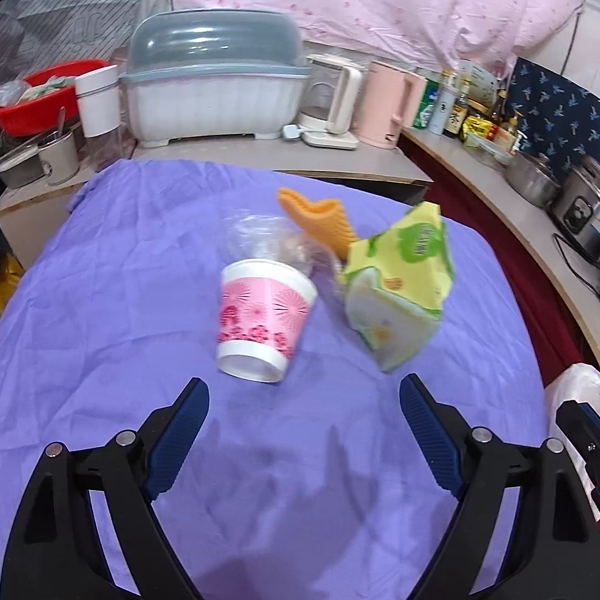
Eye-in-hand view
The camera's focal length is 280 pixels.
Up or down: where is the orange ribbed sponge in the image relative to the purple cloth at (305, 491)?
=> up
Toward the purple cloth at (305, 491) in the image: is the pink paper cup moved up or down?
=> down
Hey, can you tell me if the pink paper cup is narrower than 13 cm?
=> yes
